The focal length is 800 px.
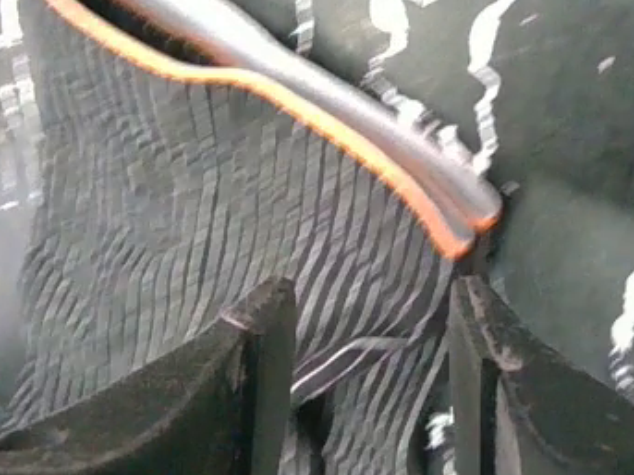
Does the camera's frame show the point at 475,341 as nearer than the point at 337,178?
Yes

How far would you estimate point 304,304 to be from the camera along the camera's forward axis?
23.0 centimetres

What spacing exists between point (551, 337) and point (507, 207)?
0.034 meters

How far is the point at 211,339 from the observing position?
0.368 feet

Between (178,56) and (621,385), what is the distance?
0.142 meters

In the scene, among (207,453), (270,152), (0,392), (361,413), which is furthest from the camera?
(0,392)

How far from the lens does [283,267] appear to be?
23.1cm

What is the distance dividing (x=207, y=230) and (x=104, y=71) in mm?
55

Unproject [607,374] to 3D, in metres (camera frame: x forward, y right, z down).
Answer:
(0.184, 0.069, 0.032)

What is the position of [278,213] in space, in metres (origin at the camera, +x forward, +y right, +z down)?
(0.225, -0.010, -0.007)

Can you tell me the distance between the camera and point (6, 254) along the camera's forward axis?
1.166ft

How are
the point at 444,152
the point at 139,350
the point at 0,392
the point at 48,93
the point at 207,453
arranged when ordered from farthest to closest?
1. the point at 0,392
2. the point at 139,350
3. the point at 48,93
4. the point at 444,152
5. the point at 207,453

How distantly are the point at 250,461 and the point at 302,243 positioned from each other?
0.382 ft

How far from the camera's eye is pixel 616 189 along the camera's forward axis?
0.537ft

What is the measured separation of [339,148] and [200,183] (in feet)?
0.185

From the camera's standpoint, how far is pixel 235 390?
0.332 feet

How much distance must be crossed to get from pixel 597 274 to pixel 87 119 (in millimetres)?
164

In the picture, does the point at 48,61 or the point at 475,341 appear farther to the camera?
the point at 48,61

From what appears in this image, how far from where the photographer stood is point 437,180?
18.3cm

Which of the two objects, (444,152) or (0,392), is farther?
(0,392)

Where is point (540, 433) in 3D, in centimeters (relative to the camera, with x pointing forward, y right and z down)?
(7.3, 2.1, 1.8)

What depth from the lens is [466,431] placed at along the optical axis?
0.113 meters

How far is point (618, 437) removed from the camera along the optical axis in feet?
0.234
